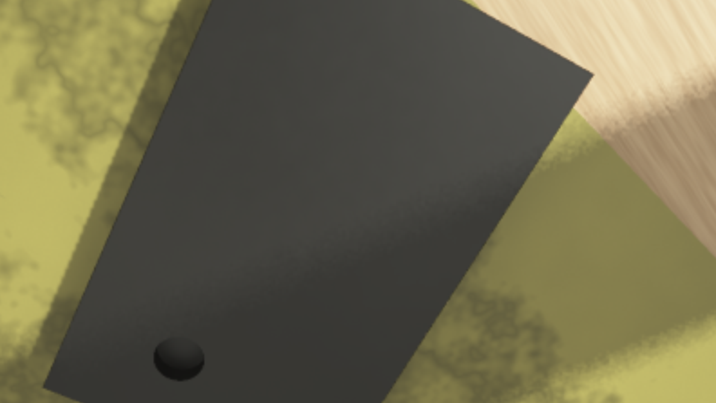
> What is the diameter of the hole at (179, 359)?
0.016 metres
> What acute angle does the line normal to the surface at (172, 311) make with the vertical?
0 deg
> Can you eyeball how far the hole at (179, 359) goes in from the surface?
0.007 metres
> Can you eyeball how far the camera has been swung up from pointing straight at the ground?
19 deg
